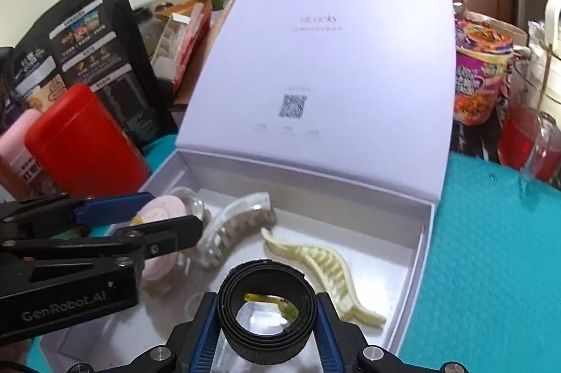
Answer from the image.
the black coiled strap roll width, estimated: 3.8cm
larger camera distance the black coiled strap roll or the red canister: the red canister
